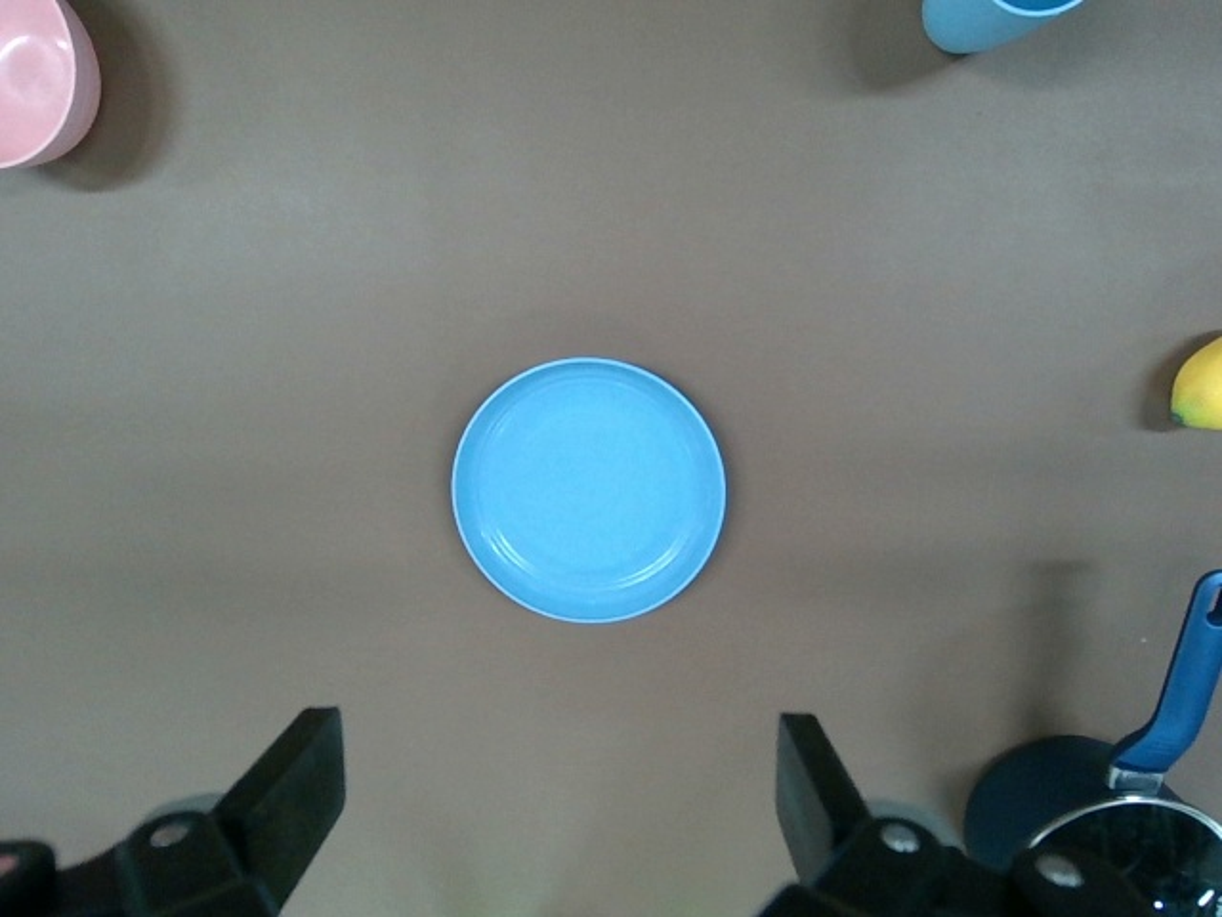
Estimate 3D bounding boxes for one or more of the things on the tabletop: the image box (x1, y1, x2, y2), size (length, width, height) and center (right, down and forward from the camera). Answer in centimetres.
- blue plate: [453, 357, 726, 623]; [19.6, 19.4, 1.6]; [-1.6, 2.5, 55.4] cm

